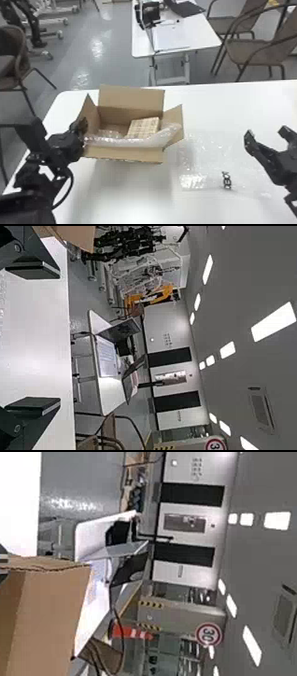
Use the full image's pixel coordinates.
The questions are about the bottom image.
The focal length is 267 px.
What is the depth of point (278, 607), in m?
4.079
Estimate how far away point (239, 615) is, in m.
6.226
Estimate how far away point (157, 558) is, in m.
10.658
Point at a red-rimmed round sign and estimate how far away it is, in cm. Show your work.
Pixel: (209, 634)
Endpoints: (195, 634), (221, 634)
Span in the image = 221 - 195 = 26 px
Real span ≈ 46.5 cm
Depth = focal length * real span / span in the image = 267 * 46.5 / 26 = 477.5 cm
